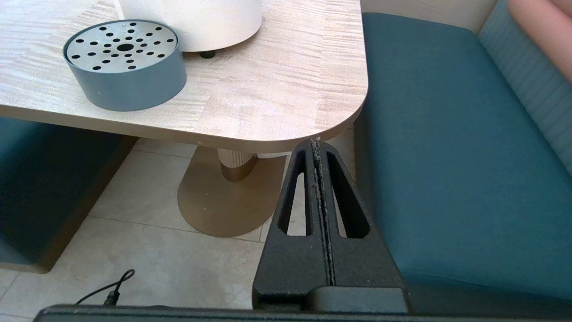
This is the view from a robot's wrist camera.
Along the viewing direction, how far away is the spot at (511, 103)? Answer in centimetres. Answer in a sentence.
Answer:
The depth of the spot at (511, 103) is 93 centimetres.
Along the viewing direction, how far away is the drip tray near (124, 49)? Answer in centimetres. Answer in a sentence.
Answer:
The depth of the drip tray near (124, 49) is 34 centimetres.
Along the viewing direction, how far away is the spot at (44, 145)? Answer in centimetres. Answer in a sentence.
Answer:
The depth of the spot at (44, 145) is 78 centimetres.
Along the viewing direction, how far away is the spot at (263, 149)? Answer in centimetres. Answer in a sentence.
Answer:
The depth of the spot at (263, 149) is 33 centimetres.
